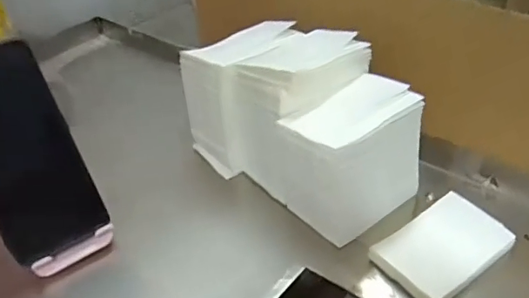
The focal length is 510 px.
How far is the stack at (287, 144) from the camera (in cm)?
45.9
